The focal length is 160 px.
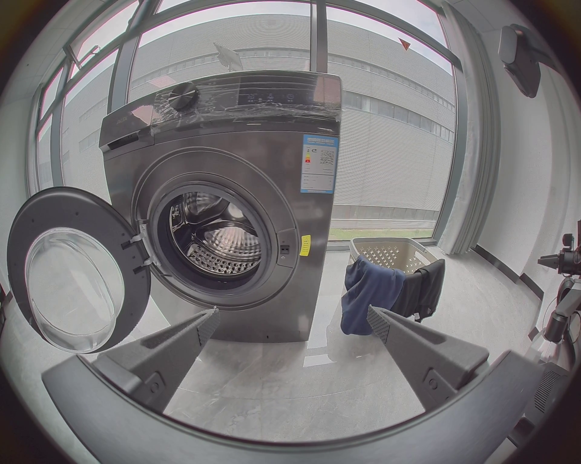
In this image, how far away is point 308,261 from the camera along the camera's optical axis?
37.7 cm

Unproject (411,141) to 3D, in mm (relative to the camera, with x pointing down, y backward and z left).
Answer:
(-731, -963, -984)

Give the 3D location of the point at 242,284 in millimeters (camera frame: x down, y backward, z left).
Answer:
(149, -418, 136)

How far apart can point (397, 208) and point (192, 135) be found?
1492 mm

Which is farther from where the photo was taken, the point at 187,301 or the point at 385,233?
the point at 385,233

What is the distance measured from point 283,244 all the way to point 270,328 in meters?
0.35

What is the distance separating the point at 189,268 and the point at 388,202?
4.632 ft

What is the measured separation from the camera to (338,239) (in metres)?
1.29

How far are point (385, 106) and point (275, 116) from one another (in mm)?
1183

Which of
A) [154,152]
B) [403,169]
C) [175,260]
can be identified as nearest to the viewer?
[154,152]

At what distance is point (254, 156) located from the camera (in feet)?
0.89

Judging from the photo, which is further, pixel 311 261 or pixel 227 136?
pixel 311 261

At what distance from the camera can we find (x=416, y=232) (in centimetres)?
135.8

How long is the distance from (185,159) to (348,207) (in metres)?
1.13

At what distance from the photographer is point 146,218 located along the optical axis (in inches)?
12.48

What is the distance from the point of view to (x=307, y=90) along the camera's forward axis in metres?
0.22

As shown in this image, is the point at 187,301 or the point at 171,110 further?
the point at 187,301

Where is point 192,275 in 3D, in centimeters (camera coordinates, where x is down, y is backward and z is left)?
(13.9, -43.1, 30.4)

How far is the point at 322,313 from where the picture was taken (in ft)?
2.33

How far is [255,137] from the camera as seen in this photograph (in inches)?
10.03

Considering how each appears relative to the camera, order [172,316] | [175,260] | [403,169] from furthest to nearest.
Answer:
[403,169] > [172,316] > [175,260]

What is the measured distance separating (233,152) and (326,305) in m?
0.78

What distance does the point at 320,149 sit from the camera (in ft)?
0.89
